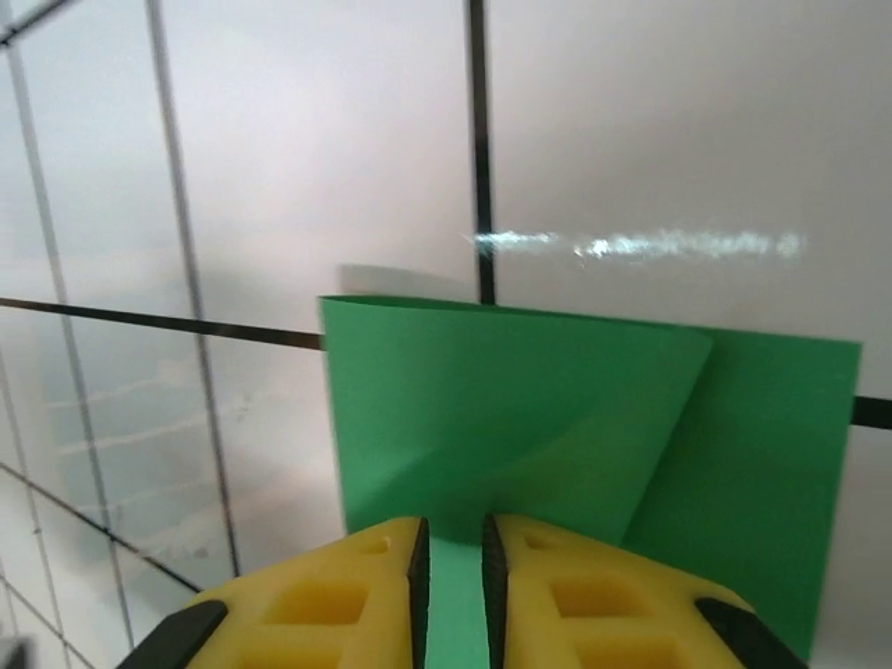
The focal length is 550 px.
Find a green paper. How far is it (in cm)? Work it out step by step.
Location: (475, 410)
Endpoints: (338, 442), (833, 500)
Apparent size = sqrt((833 - 338)**2 + (500 - 442)**2) = 498 px
Actual size ~ 9.2 cm
Distance from the camera = focal length * actual size / apparent size = 550 * 9.2 / 498 = 10.2 cm
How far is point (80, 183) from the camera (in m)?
0.188
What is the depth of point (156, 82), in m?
0.148
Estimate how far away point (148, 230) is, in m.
0.167
